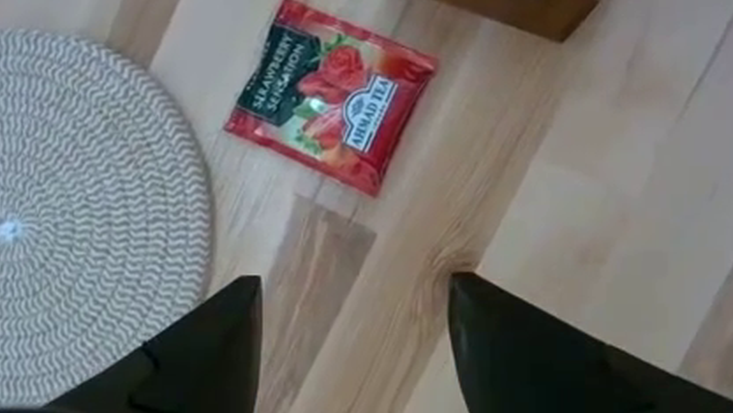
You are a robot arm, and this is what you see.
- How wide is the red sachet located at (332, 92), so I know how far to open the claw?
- 2.7 in
